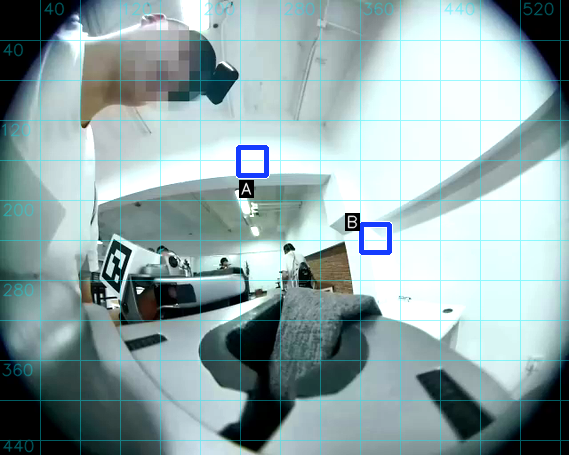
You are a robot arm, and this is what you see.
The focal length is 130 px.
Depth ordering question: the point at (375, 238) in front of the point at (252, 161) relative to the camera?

yes

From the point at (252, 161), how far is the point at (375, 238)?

1.592 metres

